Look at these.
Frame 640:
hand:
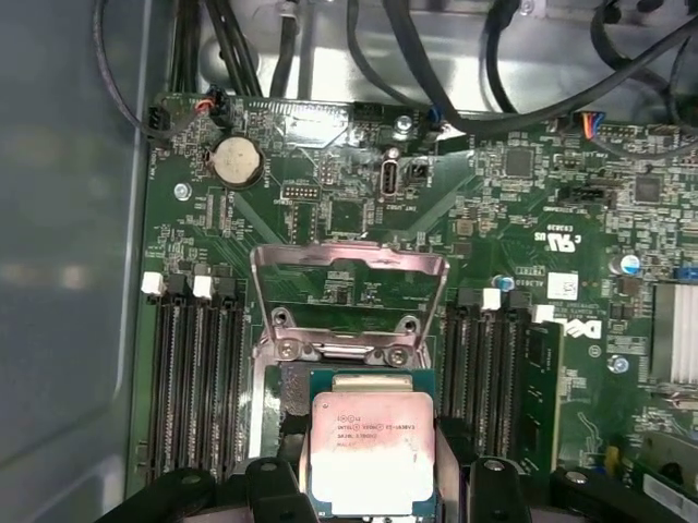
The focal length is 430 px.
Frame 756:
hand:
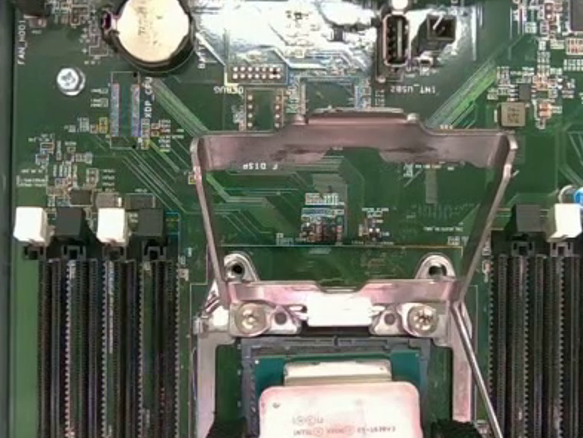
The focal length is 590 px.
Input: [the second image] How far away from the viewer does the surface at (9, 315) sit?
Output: Roughly 166 mm.
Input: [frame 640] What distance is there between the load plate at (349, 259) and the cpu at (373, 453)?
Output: Roughly 80 mm.
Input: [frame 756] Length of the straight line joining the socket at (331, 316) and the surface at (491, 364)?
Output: Roughly 48 mm.
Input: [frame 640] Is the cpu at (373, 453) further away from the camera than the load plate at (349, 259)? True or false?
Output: False.
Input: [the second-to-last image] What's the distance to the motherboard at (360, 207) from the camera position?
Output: Roughly 192 mm.
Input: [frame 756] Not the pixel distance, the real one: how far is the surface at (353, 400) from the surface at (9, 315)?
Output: Roughly 98 mm.
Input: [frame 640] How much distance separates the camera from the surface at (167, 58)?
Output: Roughly 204 mm.
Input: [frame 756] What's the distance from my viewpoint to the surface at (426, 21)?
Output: Roughly 159 mm.
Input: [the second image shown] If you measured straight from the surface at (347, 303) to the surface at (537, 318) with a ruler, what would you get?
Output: Roughly 54 mm.
